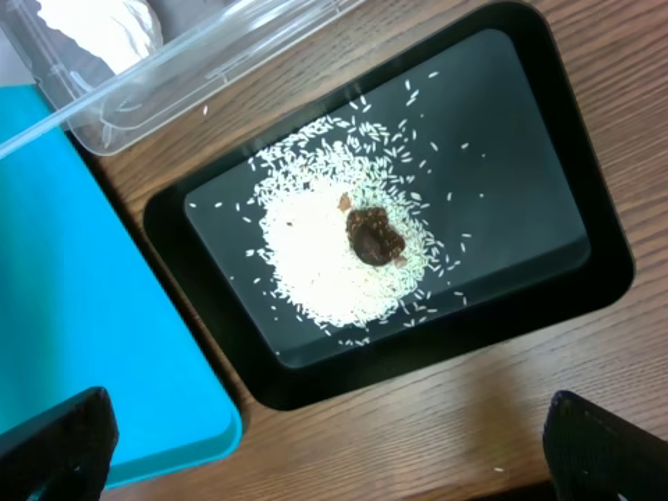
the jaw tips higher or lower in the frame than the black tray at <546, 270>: lower
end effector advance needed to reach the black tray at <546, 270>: 20.3cm
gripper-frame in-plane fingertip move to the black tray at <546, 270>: 14.8cm to the right and 7.0cm down
